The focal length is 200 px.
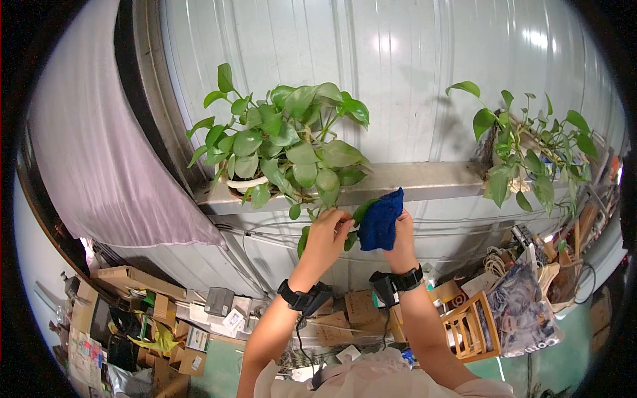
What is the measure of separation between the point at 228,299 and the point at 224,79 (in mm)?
1209

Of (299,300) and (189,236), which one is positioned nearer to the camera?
(299,300)

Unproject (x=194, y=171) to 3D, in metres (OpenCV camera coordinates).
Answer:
(-0.384, -0.092, 0.500)

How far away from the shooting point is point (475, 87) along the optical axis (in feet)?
0.805

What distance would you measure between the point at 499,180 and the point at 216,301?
4.440 feet

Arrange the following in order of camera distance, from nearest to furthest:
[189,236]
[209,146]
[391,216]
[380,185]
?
[209,146] → [391,216] → [380,185] → [189,236]

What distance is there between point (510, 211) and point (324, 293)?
95.5 cm

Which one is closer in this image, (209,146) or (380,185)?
(209,146)

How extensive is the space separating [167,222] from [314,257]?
489 millimetres

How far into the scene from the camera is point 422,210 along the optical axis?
24.54 inches

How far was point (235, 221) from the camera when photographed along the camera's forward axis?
62.5 centimetres

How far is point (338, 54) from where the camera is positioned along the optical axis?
12.75 inches

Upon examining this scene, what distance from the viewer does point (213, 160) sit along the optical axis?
292 mm

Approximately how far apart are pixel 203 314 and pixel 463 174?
150.9 cm

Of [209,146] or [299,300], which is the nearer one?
[209,146]

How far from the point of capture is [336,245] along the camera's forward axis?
0.329 meters

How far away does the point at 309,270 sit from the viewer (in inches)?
12.24

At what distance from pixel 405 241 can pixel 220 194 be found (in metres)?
0.417

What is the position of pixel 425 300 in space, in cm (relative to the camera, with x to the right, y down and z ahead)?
(18.4, 18.0, 31.5)

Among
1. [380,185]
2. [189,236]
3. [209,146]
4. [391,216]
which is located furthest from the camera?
[189,236]

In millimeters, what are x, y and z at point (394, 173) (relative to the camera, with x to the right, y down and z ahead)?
(158, -68, 452)

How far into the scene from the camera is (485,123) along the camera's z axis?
0.254 m

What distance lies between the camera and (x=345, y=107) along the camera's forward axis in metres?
0.283
